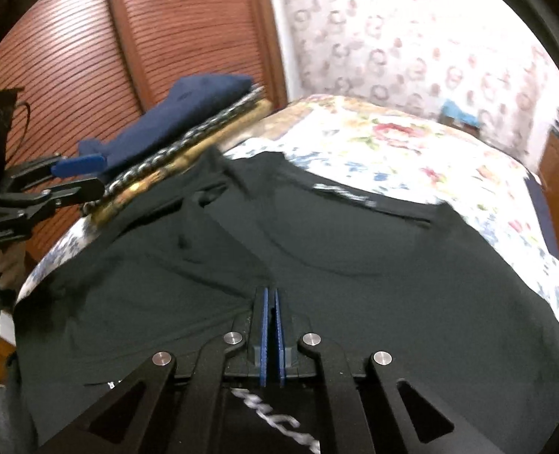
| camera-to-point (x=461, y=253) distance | 13cm. |
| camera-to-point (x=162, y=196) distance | 22cm. |
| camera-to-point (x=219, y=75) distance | 27cm. |
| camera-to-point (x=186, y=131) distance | 24cm. |
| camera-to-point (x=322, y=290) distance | 14cm. |
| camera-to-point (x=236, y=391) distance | 10cm. |
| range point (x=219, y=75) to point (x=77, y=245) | 31cm. |
